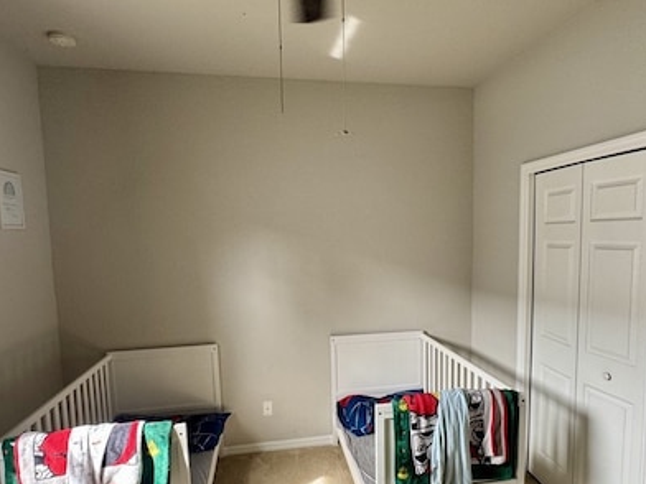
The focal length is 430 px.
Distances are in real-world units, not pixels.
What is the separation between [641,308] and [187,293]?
258 cm

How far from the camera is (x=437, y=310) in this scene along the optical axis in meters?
3.19

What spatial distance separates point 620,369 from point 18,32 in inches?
133

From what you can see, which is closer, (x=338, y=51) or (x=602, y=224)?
(x=602, y=224)

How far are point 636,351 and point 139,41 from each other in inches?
115

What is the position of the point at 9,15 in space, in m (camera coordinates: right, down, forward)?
(-1.47, -1.06, 2.19)

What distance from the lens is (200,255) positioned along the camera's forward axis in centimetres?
297

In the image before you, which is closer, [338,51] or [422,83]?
[338,51]

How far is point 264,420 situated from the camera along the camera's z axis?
9.97 feet

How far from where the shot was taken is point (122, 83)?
2.88m

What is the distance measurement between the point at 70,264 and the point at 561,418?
3123 millimetres

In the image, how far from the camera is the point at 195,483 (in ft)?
6.89

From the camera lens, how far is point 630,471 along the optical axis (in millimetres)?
1825

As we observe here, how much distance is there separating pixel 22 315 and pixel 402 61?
2647 mm

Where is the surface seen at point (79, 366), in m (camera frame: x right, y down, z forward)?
(-1.60, 0.83, 2.86)

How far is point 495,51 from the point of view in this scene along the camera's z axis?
103 inches

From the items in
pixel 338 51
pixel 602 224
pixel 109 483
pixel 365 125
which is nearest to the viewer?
pixel 109 483

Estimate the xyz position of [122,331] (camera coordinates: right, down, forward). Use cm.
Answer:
(-133, 61, 289)

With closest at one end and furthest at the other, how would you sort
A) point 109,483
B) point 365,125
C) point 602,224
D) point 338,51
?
point 109,483 < point 602,224 < point 338,51 < point 365,125

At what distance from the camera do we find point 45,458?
1516 mm

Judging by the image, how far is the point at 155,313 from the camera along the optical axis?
2934 millimetres

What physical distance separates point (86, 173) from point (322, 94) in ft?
5.31

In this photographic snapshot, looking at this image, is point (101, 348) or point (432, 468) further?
point (101, 348)
